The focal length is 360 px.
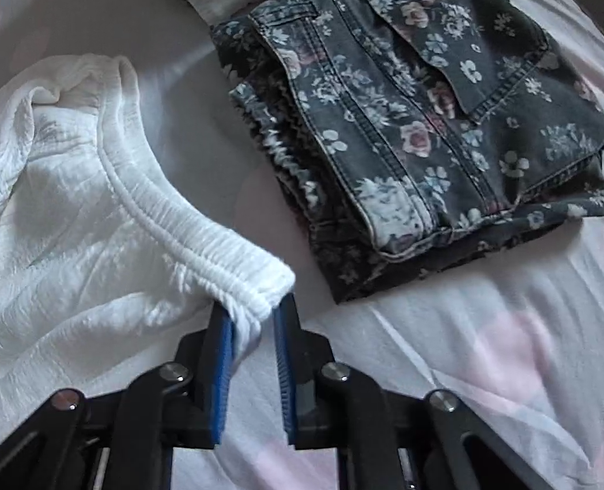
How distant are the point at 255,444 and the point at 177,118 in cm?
24.3

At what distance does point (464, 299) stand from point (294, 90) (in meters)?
0.166

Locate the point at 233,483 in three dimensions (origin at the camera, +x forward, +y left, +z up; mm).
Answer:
(210, 42, -173)

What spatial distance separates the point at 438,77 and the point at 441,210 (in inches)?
3.64

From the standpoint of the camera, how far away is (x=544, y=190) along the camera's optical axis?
18.7cm

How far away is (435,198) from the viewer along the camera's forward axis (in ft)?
0.585

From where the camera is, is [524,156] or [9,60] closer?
[524,156]

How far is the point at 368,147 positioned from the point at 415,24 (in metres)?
0.106

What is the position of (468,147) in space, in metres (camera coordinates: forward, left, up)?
(0.191, -0.101, 0.055)

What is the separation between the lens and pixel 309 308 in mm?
220

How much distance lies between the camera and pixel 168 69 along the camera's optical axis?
0.826ft

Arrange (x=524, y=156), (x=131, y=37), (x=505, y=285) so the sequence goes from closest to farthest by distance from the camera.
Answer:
(x=524, y=156) → (x=505, y=285) → (x=131, y=37)

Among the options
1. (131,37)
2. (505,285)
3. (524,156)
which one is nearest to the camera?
(524,156)

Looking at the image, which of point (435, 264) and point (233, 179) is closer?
point (435, 264)

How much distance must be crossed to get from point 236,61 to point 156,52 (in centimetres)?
9.8

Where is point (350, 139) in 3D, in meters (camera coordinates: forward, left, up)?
(0.192, -0.028, 0.059)

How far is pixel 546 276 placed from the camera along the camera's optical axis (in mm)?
205

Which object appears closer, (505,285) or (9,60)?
(505,285)

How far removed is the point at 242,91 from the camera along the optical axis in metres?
0.195

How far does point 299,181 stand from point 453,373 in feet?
0.511

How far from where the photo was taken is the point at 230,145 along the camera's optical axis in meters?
0.238

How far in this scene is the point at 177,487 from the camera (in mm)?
211

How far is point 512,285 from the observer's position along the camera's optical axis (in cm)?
20.8
